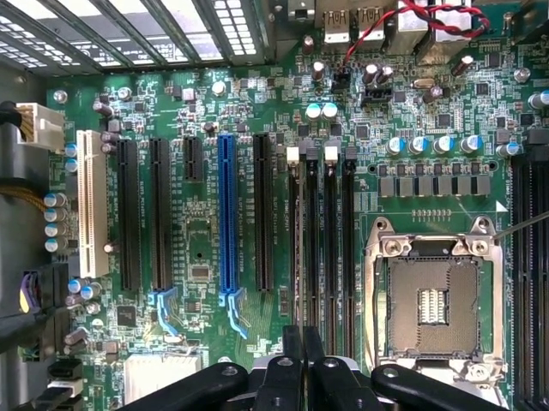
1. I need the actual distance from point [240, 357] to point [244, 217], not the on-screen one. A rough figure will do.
9cm
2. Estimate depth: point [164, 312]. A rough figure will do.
19cm
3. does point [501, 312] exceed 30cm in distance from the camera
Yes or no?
No
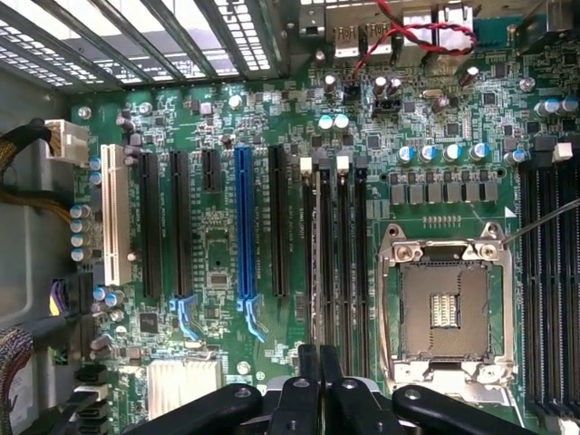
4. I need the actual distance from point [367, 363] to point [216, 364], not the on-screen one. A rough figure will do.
9cm
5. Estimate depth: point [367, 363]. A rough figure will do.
21cm
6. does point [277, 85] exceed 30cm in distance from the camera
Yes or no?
No
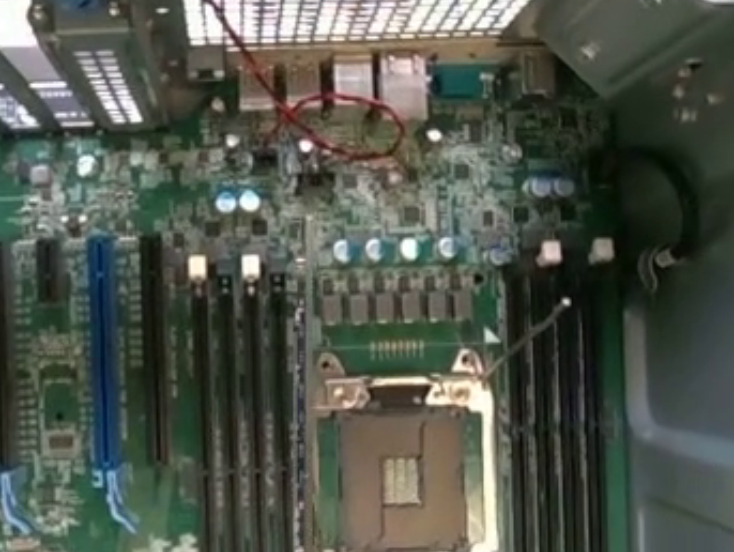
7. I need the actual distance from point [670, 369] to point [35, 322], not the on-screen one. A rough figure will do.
24cm
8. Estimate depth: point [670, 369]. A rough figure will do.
33cm
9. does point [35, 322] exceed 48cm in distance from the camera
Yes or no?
No
